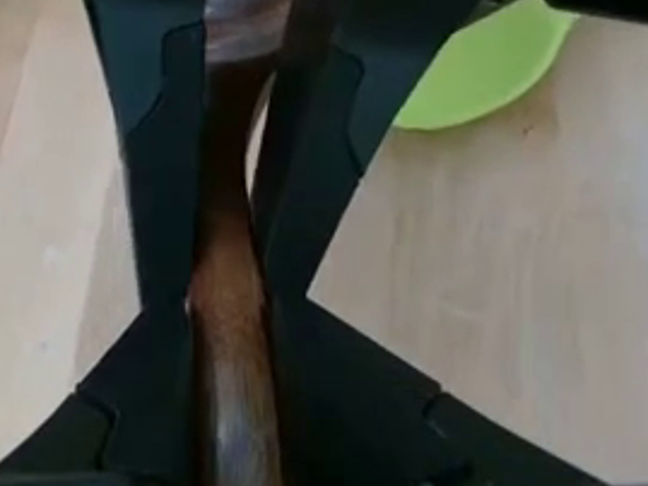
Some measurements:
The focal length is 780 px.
Where along the depth axis is the spot at pixel x=34, y=400, counting from the camera?
Answer: About 8.9 inches
How far are the spot at pixel x=490, y=97 and the spot at pixel x=44, y=87 from each other?
Answer: About 6.1 inches
How far is the spot at pixel x=490, y=97 from where the picture was taken?
Answer: About 9.5 inches
Does the spot at pixel x=193, y=273 appear deeper in the image than the spot at pixel x=90, y=83?
Answer: Nope
What's the depth to the spot at pixel x=87, y=333?
Answer: About 9.2 inches
Check whether the spot at pixel x=152, y=169 lies at a greater depth than the spot at pixel x=44, y=87.
Answer: Nope
What's the length of the vector from the spot at pixel x=152, y=169 to the spot at pixel x=193, y=273?
Answer: About 0.6 inches
If you measured straight from the spot at pixel x=34, y=400 to the spot at pixel x=90, y=83 with a ruler, what would you get?
Answer: About 4.6 inches
